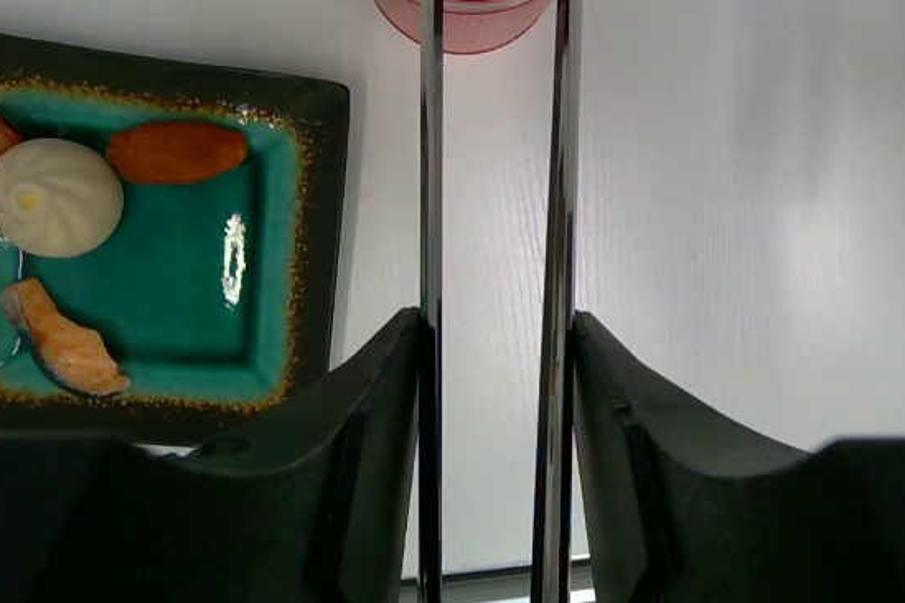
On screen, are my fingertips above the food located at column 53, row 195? no
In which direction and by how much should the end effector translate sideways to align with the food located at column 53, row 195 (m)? 0.214 m left
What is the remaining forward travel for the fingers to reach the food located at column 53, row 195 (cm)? ~12.8 cm
